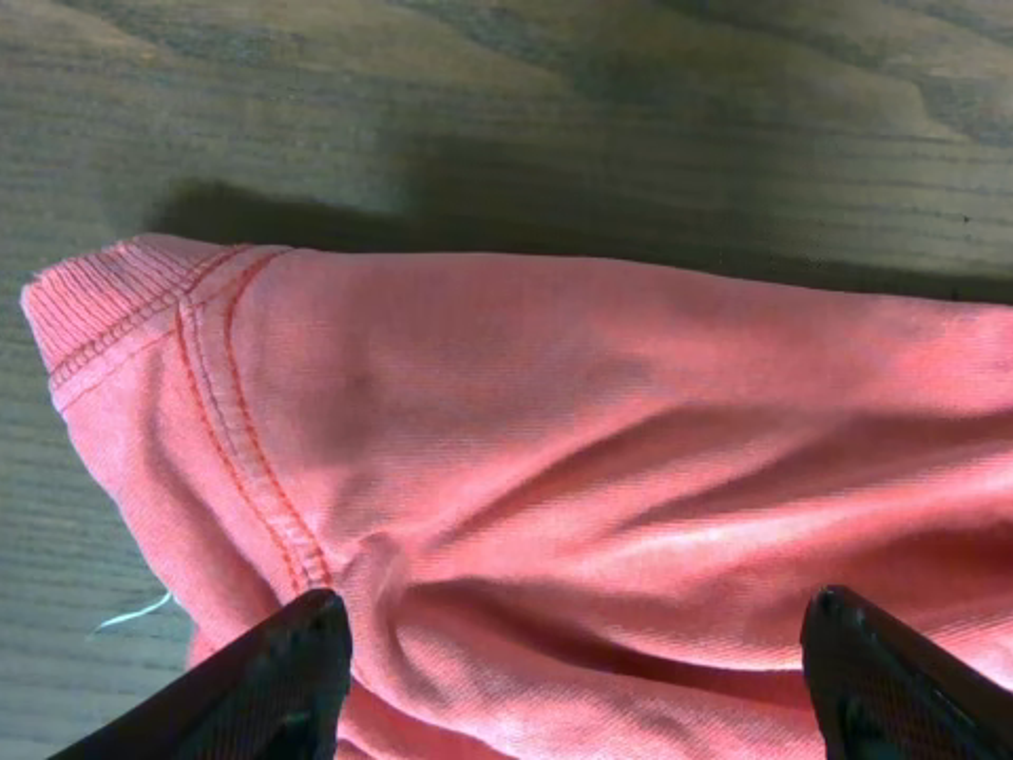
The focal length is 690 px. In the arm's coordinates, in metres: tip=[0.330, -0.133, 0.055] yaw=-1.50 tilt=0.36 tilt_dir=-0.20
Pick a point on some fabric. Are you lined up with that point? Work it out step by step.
Fabric: pixel (577, 452)
Where the gripper would land: (550, 514)
Offset right in the picture: about 0.005 m
Offset up in the picture: about 0.013 m
Picture right, in the arm's axes = (cos(yaw), sin(yaw)) = (cos(-1.50), sin(-1.50)) = (0.071, -0.997)
Picture up, in the arm's axes = (-sin(yaw), cos(yaw)) = (0.997, 0.071)
Move = offset right * picture right + offset up * picture up = 0.005 * (0.071, -0.997) + 0.013 * (0.997, 0.071) = (0.013, -0.004) m
New position = tip + move = (0.330, -0.133) + (0.013, -0.004) = (0.343, -0.137) m
Length of the move = sqrt(0.013^2 + (-0.004)^2) = 0.014 m
Lined up (within 0.02 m)? 0.014 < 0.02, so yes
